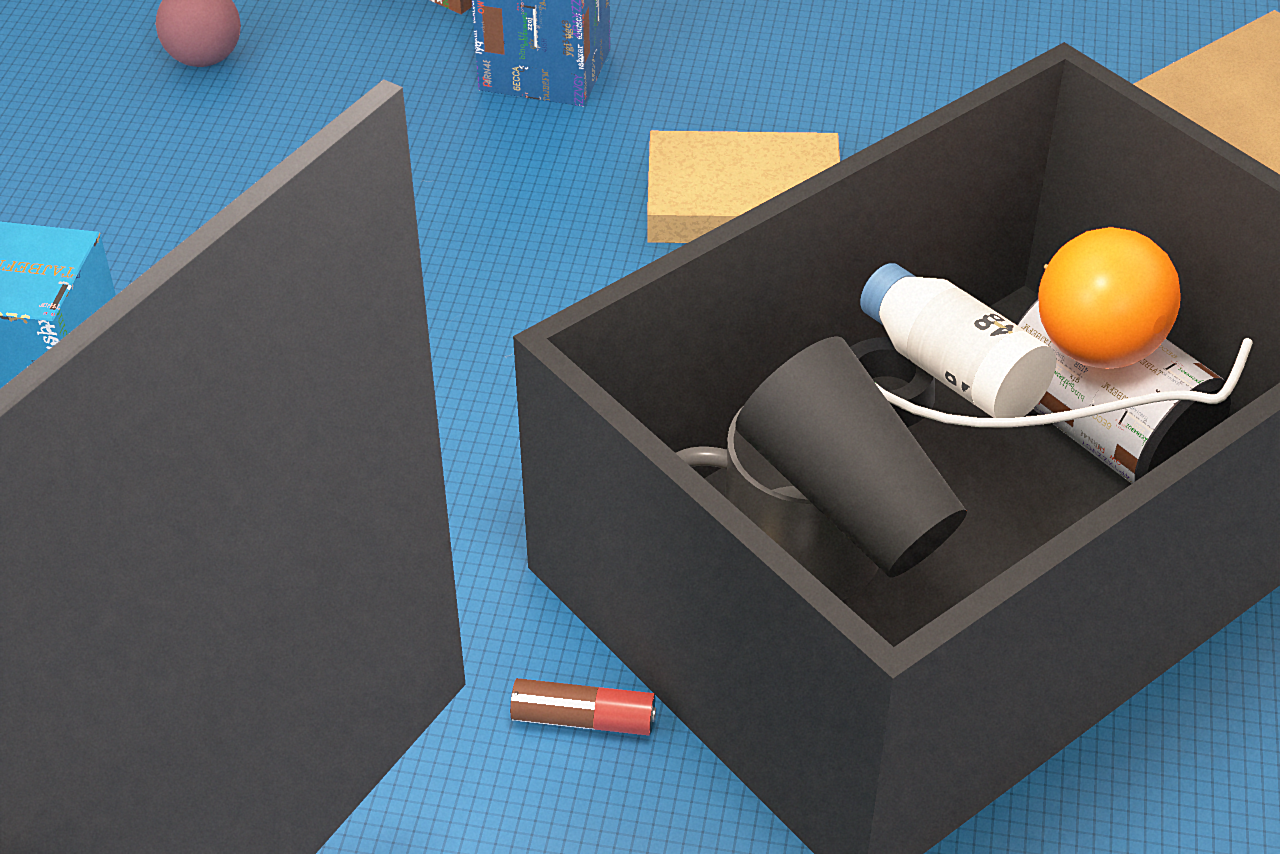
what is distance of the spot at (818, 165) to the camera
Tell me briefly.
Estimated at 1.287 m.
What is the distance between the cup located at (851, 456) and the spot at (157, 100), measured point to point? Tell me briefly.
It comes to 0.642 m.
What's the depth of the cup located at (851, 456) in this frame? Tell me briefly.
Approximately 0.957 m.
